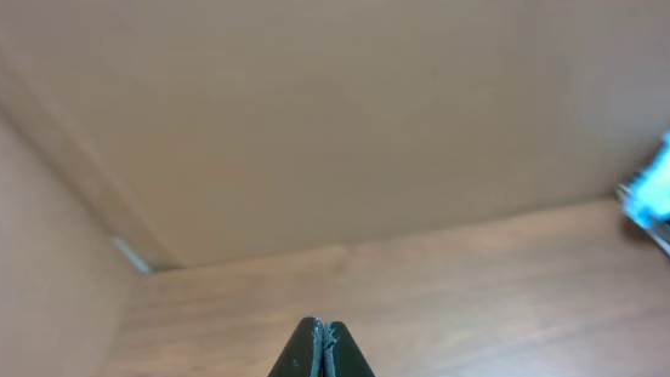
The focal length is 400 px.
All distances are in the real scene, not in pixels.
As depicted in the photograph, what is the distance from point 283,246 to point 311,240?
0.215 ft

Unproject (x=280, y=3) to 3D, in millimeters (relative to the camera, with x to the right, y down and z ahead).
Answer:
(-74, -252, 538)

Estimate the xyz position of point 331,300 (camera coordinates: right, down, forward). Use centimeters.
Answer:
(-0.6, 22.3, 78.4)

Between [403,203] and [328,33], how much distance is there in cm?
38.4

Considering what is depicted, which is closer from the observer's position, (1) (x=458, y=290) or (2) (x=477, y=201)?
(1) (x=458, y=290)

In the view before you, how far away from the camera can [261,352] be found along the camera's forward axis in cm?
72.3

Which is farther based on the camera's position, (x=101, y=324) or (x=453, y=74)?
(x=101, y=324)

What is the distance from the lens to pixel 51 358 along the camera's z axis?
0.65m

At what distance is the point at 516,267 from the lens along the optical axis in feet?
2.51

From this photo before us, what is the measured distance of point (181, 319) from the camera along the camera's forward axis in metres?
0.81

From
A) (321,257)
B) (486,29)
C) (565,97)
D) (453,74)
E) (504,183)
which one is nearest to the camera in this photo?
(486,29)

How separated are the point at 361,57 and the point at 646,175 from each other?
0.59m

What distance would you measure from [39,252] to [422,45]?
727 millimetres

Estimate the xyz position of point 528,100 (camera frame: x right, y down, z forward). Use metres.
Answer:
(0.330, -0.151, 0.682)

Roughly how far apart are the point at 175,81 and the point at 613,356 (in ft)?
2.62

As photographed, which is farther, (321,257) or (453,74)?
(321,257)

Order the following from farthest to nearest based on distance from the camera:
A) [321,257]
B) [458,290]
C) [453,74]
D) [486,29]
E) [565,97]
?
[321,257]
[458,290]
[565,97]
[453,74]
[486,29]

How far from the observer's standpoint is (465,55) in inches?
24.21

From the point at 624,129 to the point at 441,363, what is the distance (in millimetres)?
547

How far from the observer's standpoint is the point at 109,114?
63.3 cm

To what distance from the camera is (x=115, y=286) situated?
0.85 m

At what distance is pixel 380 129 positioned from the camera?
0.69 metres

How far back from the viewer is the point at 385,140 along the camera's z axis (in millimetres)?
709
